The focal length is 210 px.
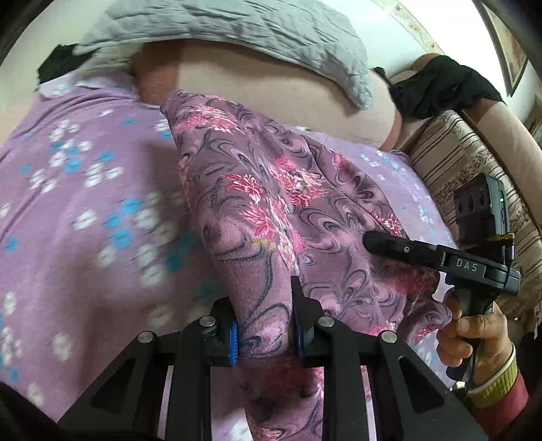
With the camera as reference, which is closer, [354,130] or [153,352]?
[153,352]

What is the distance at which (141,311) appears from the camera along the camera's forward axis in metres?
0.15

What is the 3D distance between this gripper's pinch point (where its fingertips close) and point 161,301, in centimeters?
10.3

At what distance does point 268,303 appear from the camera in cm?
8.5

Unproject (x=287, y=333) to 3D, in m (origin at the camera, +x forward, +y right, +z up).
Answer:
(0.082, 0.009, -0.045)

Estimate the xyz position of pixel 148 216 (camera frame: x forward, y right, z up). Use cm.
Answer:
(20.3, -12.8, 1.3)

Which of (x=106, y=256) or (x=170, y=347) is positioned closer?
(x=170, y=347)

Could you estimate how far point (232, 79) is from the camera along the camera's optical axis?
1.110ft

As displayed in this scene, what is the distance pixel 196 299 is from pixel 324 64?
46.1cm

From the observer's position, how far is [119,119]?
10.37 inches

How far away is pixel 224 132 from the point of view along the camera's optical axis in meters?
0.14

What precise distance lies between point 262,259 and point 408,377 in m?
0.08

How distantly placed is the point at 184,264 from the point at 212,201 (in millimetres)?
111

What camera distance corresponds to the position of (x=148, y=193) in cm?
21.8

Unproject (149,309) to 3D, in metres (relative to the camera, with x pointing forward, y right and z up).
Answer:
(0.153, -0.103, -0.072)

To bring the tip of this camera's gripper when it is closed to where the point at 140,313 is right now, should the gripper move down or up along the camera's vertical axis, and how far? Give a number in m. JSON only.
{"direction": "down", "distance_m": 0.040}

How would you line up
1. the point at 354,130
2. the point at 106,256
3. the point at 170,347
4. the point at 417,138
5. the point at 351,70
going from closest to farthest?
the point at 170,347 < the point at 106,256 < the point at 351,70 < the point at 354,130 < the point at 417,138

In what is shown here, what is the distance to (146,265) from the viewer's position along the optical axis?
17.5 centimetres

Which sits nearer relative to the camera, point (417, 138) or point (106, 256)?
point (106, 256)

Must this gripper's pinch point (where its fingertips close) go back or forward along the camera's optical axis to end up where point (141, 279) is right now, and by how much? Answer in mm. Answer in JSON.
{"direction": "forward", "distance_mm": 35}

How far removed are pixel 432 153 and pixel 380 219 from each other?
669 mm

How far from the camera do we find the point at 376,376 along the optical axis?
0.05m

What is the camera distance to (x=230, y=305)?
0.09 metres

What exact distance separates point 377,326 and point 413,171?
743mm

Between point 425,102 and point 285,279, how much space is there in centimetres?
80.8

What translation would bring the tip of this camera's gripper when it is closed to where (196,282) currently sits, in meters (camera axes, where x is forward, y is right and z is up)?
(0.055, -0.066, -0.016)

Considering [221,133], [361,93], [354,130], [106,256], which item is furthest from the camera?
[354,130]
